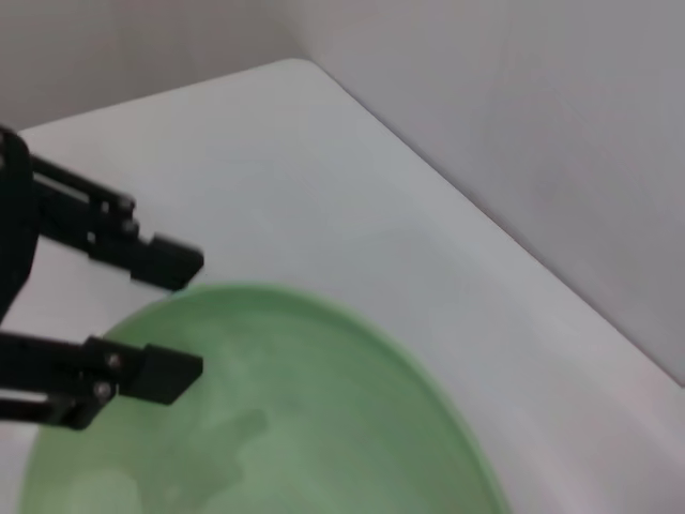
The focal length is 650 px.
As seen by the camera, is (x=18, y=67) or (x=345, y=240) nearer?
(x=345, y=240)

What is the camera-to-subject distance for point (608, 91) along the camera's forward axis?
0.405m

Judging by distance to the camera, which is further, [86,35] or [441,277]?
[86,35]

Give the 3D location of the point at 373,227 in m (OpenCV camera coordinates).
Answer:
(0.019, -0.026, 0.535)

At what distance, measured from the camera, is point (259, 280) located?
1.596ft

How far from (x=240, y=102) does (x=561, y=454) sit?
0.440 meters

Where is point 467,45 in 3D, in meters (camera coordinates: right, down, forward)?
(0.089, -0.162, 0.495)

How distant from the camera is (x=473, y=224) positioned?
21.41 inches

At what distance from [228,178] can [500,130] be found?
0.232m

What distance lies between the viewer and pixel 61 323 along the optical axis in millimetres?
437

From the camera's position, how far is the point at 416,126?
0.591m

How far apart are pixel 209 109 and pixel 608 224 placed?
1.267 ft

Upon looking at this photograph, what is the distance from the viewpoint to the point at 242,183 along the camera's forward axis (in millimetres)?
561

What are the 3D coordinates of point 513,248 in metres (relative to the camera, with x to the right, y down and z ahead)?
(0.132, -0.008, 0.525)

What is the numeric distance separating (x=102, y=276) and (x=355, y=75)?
1.052ft

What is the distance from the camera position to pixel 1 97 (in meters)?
0.826

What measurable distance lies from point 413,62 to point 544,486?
1.158 feet

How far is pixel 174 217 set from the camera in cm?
52.5

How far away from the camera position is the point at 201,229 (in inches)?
20.42

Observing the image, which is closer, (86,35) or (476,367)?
(476,367)

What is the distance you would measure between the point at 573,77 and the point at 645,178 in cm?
8.0
